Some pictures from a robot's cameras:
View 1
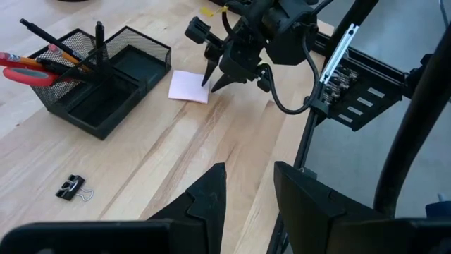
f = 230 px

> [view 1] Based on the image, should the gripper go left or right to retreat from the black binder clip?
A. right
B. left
A.
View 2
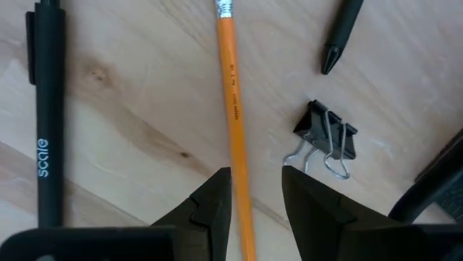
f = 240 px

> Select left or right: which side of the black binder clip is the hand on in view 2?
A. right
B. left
B.
